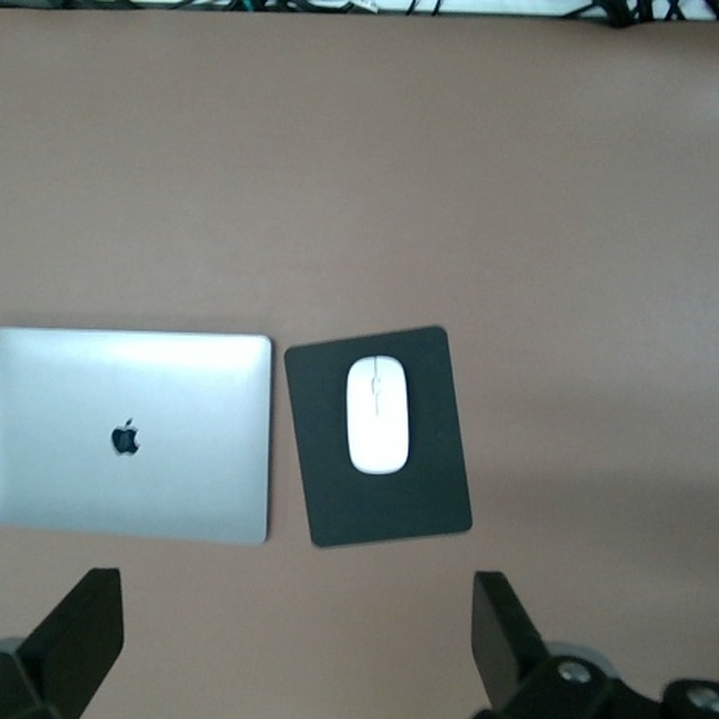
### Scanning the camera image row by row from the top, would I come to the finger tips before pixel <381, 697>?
yes

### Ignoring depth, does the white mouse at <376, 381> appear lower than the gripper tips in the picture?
no

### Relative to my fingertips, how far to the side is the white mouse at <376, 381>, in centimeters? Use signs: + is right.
5.0

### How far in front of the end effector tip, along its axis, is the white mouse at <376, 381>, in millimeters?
412

